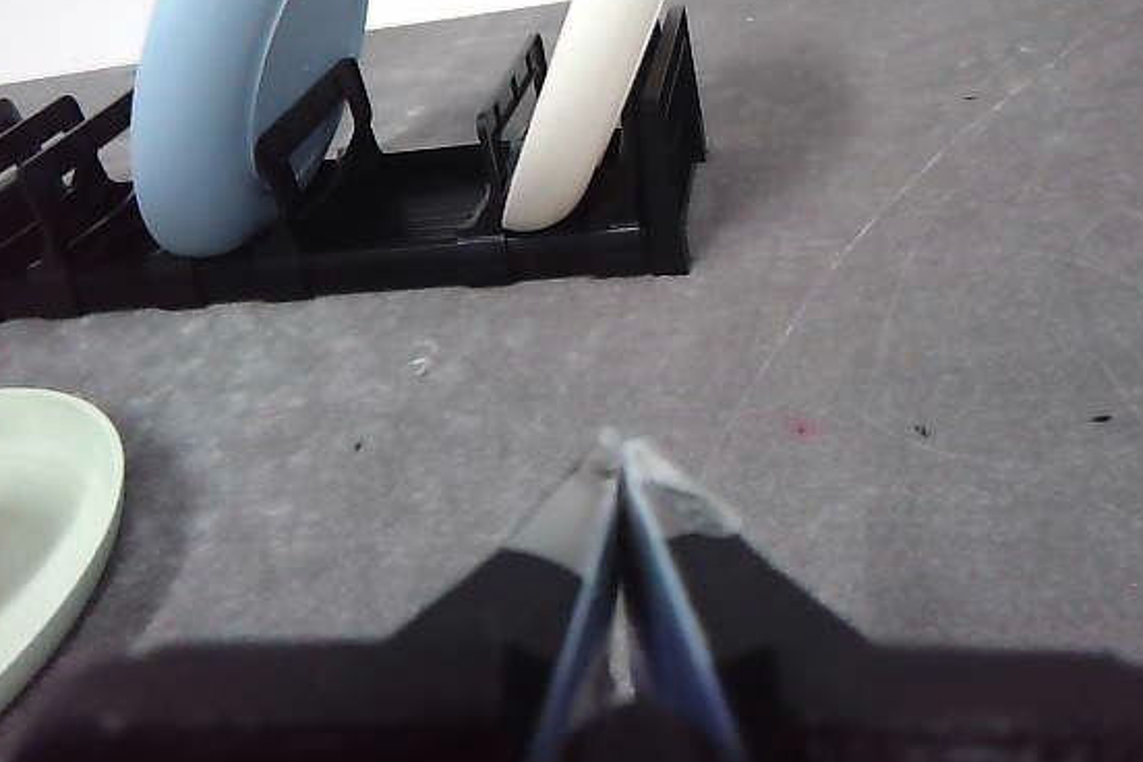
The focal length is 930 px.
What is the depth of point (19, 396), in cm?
36.2
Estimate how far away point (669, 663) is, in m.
0.090
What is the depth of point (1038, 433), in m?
0.283
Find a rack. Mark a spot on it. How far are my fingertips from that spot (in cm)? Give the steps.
Where the fingertips would meet: at (622, 463), depth ≈ 13.4 cm
Rack: at (48, 239), depth ≈ 43.9 cm
Ahead = object depth − fingertip depth = 43.9 − 13.4 = 30.5 cm
Right of the fingertips ≈ -26.9 cm
Down from the fingertips ≈ -4.6 cm
Distance = √(ahead² + right² + down²) = √(30.5² + (-26.9)² + (-4.6)²) = 40.9 cm
